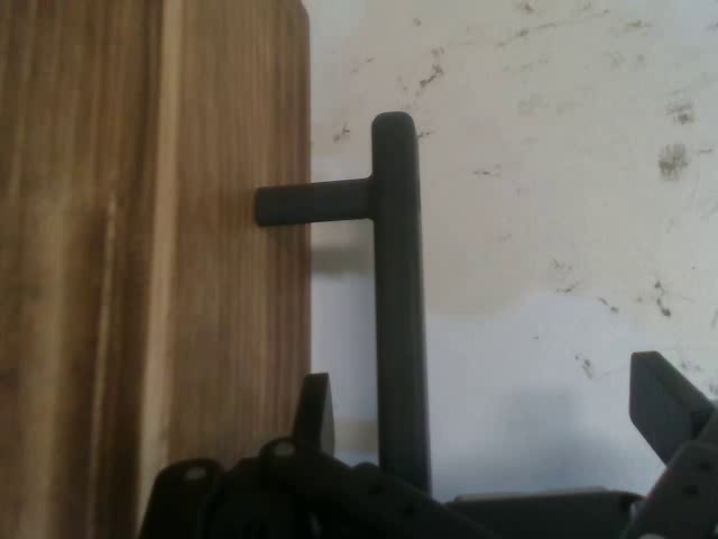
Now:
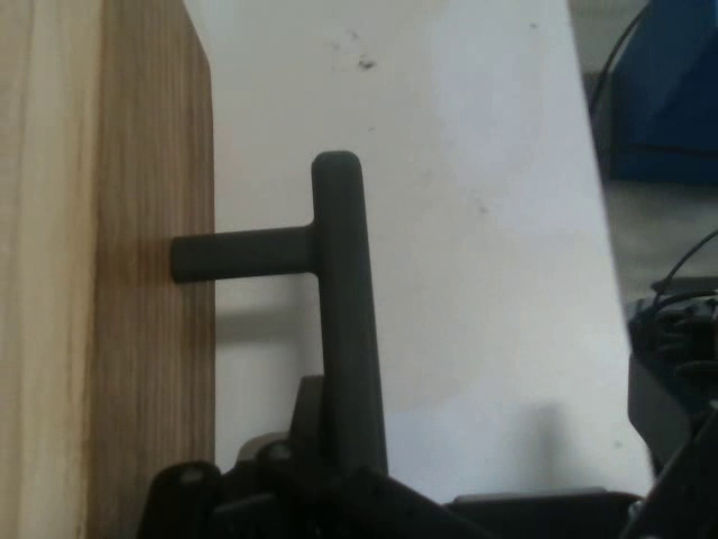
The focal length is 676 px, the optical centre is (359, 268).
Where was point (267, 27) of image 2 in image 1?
out of view
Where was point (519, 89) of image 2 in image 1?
out of view
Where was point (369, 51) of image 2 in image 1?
out of view
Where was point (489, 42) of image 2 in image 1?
out of view
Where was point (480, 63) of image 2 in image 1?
out of view
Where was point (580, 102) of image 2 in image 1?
out of view
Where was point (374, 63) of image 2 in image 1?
out of view
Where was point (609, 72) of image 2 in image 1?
out of view
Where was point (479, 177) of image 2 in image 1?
out of view
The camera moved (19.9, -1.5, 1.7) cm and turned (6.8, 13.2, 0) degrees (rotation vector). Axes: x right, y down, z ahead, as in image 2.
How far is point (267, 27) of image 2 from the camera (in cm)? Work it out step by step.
In image 1: out of view, so can't triangulate
Depth ≈ 28.3 cm
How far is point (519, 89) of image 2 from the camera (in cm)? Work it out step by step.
In image 1: out of view, so can't triangulate
Depth ≈ 27.1 cm
